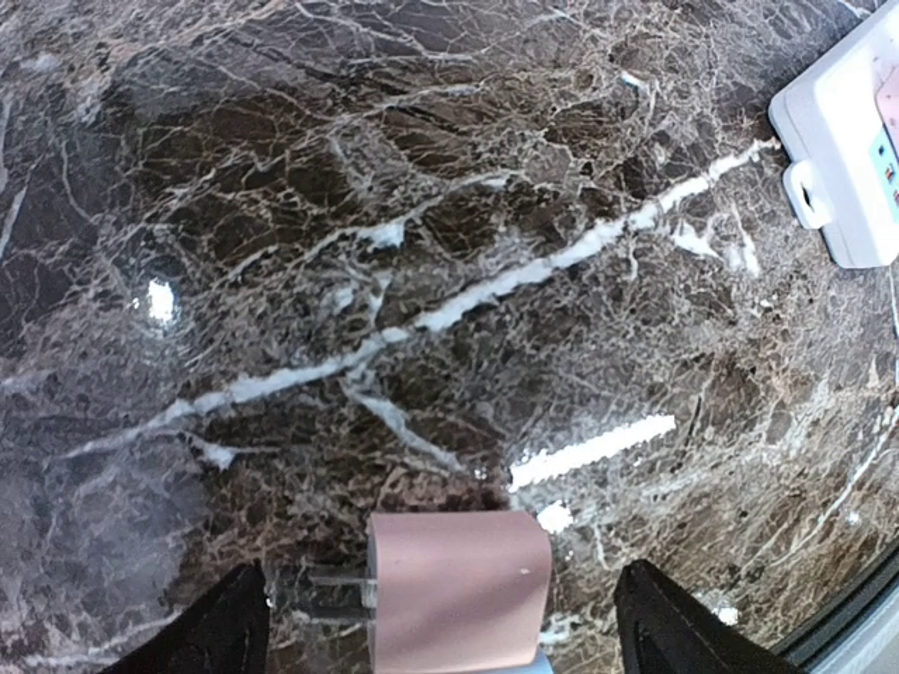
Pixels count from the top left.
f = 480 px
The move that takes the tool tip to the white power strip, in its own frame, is 13.3cm to the right, 11.0cm up and 7.8cm forward.
